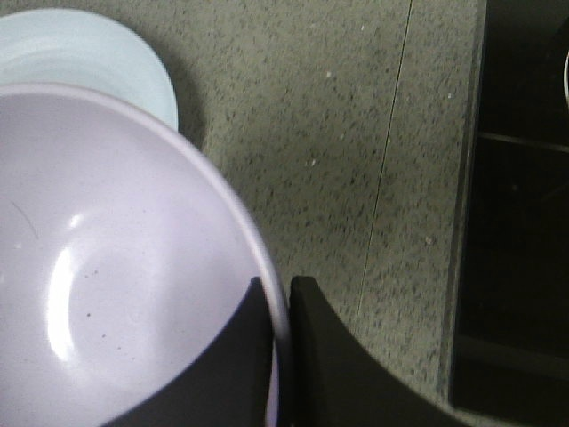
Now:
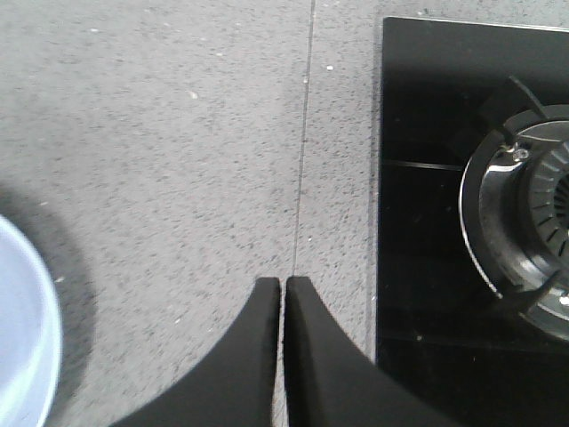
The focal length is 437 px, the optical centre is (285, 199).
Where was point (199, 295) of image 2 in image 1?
[300, 132]
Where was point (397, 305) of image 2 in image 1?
[495, 156]
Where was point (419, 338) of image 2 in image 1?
[515, 186]
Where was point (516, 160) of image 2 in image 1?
out of view
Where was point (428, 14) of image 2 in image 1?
out of view
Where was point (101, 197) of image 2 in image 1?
[218, 45]
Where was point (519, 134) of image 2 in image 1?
out of view
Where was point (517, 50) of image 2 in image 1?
out of view
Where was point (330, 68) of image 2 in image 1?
out of view
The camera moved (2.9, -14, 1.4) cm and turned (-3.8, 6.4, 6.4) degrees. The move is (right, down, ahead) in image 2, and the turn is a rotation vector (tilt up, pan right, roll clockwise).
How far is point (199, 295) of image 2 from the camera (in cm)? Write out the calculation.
Match in image 1: (300, 132)
Lens distortion: small
With the camera's turn undone = (300, 132) rotated by (3.8, -6.4, -6.4) degrees = (242, 103)
Disparity in y = 103 - 295 = -192 px
Pixels from centre = 103 - 199 = -96 px
Depth = (focal length * move down - pixels from centre * move ahead) / disparity = (437 * (-14) - (-96) * 1.4) / (-192) = (-6118 - (-134.4)) / (-192) = -5983.6 / (-192) = 31.2 cm
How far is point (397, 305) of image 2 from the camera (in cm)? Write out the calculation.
Match in image 1: (495, 156)
Lens distortion: small
With the camera's turn undone = (495, 156) rotated by (3.8, -6.4, -6.4) degrees = (432, 109)
Disparity in y = 109 - 305 = -196 px
Pixels from centre = 109 - 199 = -90 px
Depth = (focal length * move down - pixels from centre * move ahead) / disparity = (437 * (-14) - (-90) * 1.4) / (-196) = (-6118 - (-126)) / (-196) = -5992 / (-196) = 30.6 cm
